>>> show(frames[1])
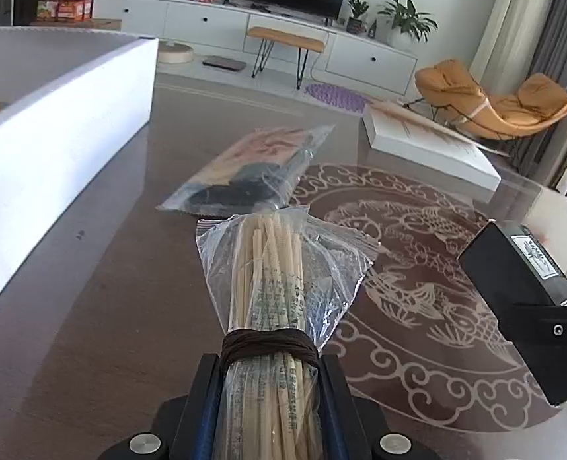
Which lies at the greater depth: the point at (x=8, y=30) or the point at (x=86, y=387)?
the point at (x=8, y=30)
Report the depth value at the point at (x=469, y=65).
approximately 280.0 centimeters
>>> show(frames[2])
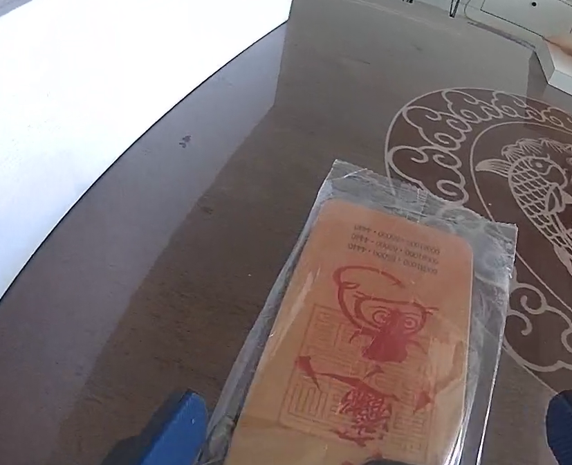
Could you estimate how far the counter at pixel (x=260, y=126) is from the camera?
approximately 24.6 centimeters
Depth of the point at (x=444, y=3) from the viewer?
approximately 233.5 centimeters
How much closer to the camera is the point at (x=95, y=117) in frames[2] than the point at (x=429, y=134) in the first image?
40.9 centimeters
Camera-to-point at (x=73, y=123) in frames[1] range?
approximately 24.8 centimeters
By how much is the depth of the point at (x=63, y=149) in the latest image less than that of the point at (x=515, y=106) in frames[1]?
195.3 centimeters
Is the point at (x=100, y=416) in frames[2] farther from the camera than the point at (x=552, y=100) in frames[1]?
no
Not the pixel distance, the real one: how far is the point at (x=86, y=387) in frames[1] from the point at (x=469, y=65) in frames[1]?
approximately 336.4 centimeters
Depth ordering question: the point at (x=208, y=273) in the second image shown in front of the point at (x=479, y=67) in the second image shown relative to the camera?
yes
